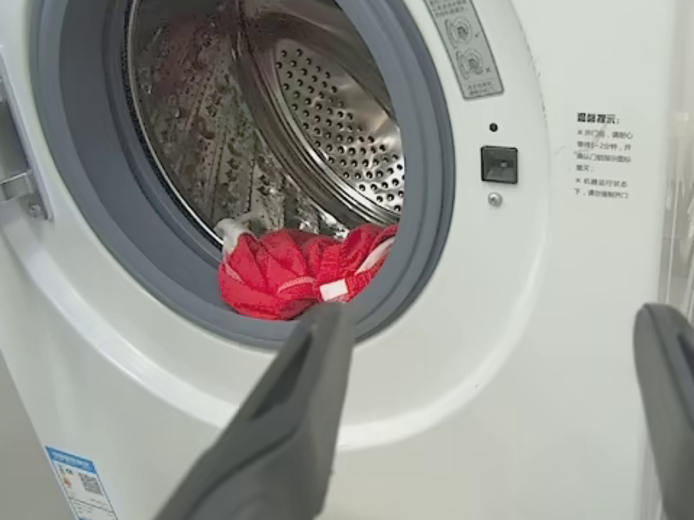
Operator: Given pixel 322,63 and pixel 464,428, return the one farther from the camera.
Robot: pixel 322,63
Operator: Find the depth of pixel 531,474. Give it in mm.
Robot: 465mm
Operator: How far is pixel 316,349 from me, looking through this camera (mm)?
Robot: 88mm
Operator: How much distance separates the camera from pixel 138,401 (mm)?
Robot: 641mm
